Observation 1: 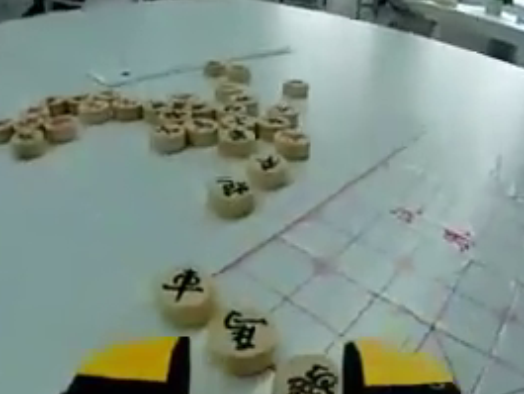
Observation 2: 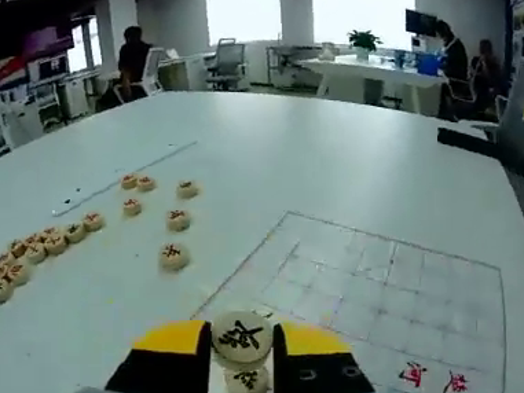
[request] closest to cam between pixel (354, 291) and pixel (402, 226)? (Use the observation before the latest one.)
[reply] Pixel (354, 291).
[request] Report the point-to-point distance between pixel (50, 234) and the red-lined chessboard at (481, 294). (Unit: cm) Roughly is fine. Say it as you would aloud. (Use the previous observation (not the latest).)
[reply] Twenty-three centimetres.
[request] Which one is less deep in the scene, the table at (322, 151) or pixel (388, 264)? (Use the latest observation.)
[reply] Pixel (388, 264).
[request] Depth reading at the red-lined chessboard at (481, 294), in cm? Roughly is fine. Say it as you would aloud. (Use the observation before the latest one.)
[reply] Nineteen centimetres.
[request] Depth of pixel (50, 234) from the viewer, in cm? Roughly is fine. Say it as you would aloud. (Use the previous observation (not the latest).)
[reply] Twenty centimetres.
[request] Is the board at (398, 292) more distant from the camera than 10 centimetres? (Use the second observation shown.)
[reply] Yes.
